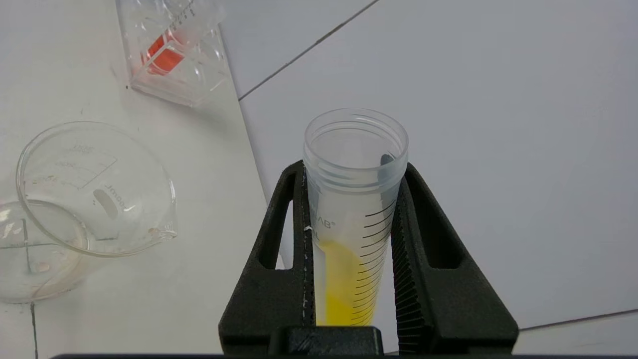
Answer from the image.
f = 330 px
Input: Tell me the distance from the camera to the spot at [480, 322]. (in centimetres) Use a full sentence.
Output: The spot at [480, 322] lies at roughly 6.8 cm from the camera.
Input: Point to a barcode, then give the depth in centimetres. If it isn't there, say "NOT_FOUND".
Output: NOT_FOUND
